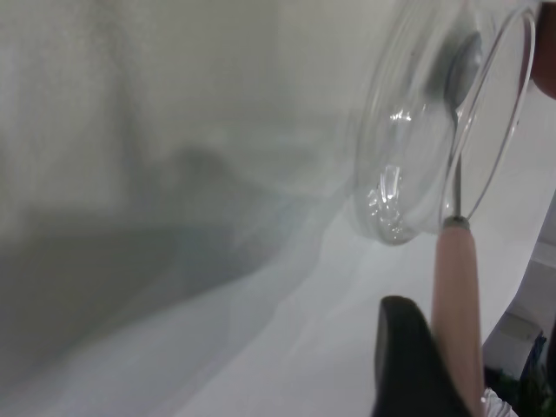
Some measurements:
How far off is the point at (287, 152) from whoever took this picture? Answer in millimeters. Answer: 140 millimeters or so.
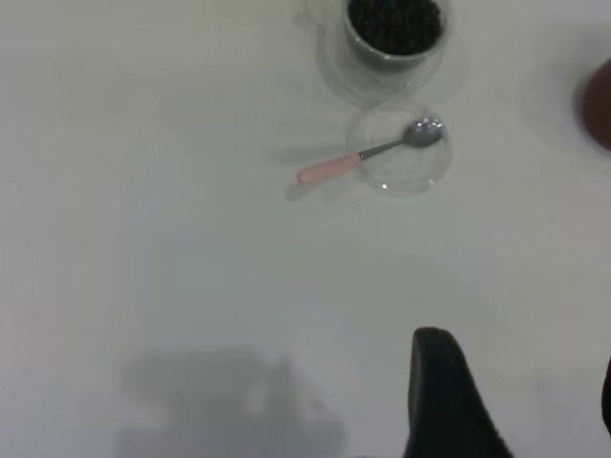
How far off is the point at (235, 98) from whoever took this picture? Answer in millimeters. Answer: 501 millimeters or so.
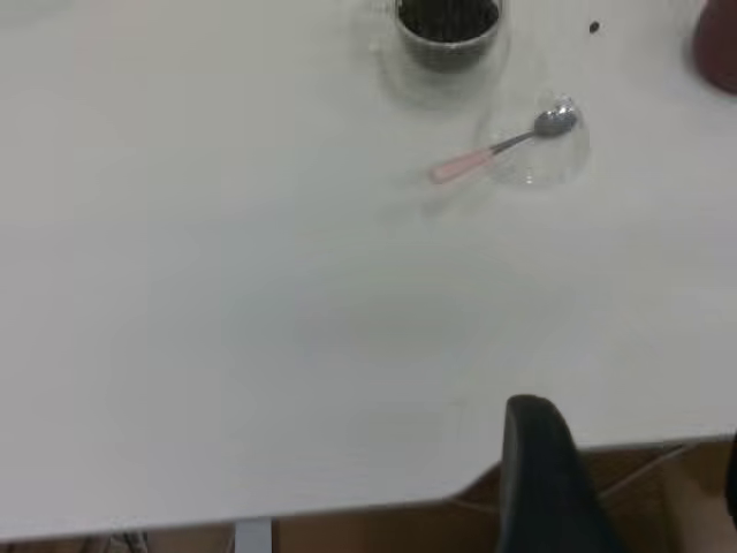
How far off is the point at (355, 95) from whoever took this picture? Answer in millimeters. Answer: 586 millimeters or so.
